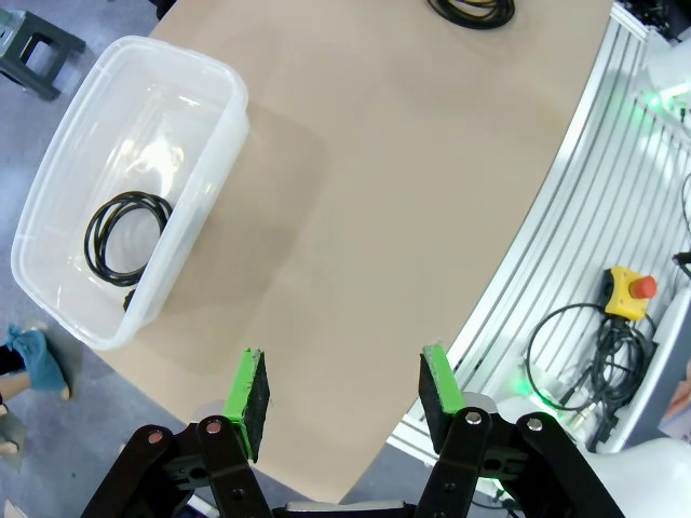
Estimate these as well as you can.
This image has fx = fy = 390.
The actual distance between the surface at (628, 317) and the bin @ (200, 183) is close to 26.6 inches.
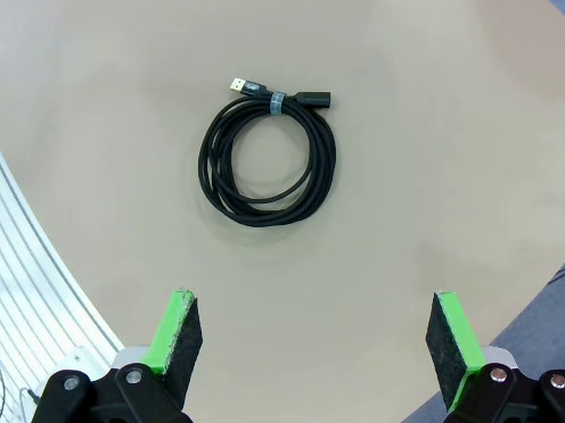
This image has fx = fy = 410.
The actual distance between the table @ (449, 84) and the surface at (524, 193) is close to 5.1 inches.
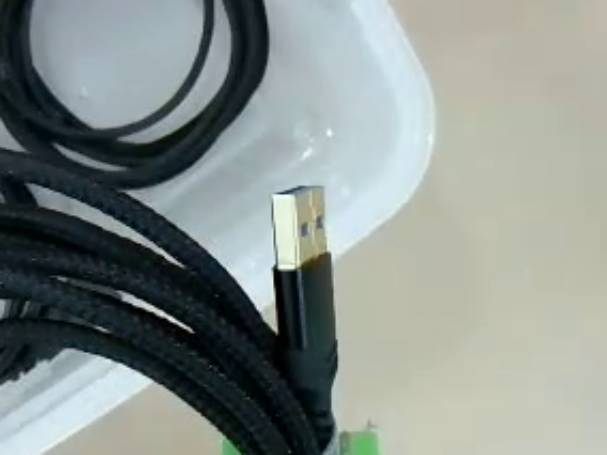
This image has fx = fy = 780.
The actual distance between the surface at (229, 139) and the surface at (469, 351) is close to 5.9 inches.
